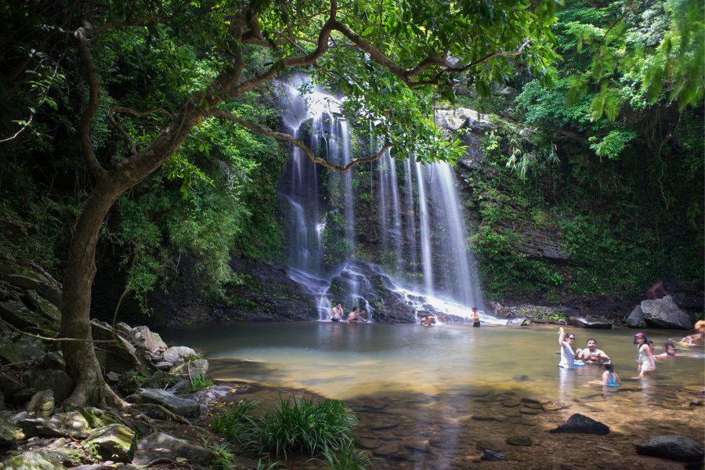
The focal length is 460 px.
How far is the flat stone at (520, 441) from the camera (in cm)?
469.1
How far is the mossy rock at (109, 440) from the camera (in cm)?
326.6
